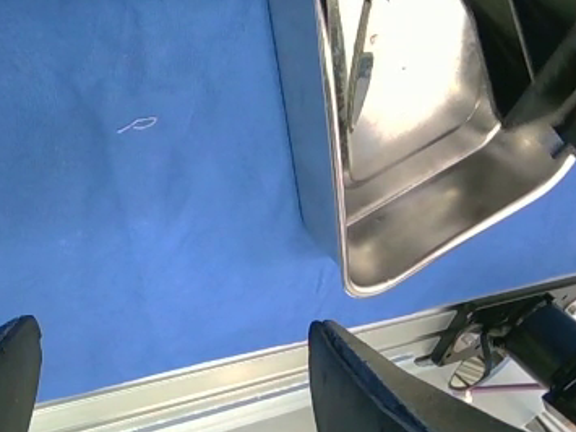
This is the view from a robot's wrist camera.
Estimate how far the surface at [167, 112] lies from the surface at [190, 203] in the physical scene. Between the surface at [190, 203] and the surface at [167, 112], the distance is 5 centimetres.
Estimate the true distance between the surface at [297, 343] and the surface at [396, 64]. From the surface at [297, 343] to the surface at [396, 64] it is 19 centimetres.
Who is nearer to the camera, the surface at [297, 343] or the surface at [167, 112]? When the surface at [297, 343] and the surface at [167, 112] are compared by distance to the camera, the closer is the surface at [167, 112].
Which of these is closer to the viewer: the surface at [116, 176] or the surface at [354, 414]? In the depth comparison of the surface at [116, 176] and the surface at [354, 414], the closer one is the surface at [354, 414].
How far is the surface at [354, 414] from the surface at [116, 176]? From the surface at [354, 414] to the surface at [116, 176] it is 18 centimetres.
How far away does the surface at [198, 234] sit from the point where this was shot? Along the camera's viewing axis, the surface at [198, 234] is 30 centimetres out.
